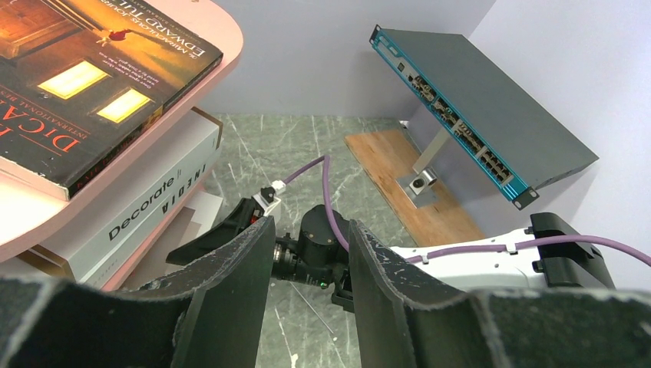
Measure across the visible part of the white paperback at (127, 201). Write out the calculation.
Real size ≈ 21.6 cm
Opposite edges: (45, 271), (220, 124)
Size in pixels = sqrt((220 - 45)^2 + (271 - 124)^2) = 229 px
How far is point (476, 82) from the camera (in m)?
0.698
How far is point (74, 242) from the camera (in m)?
0.254
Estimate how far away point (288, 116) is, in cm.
90.1
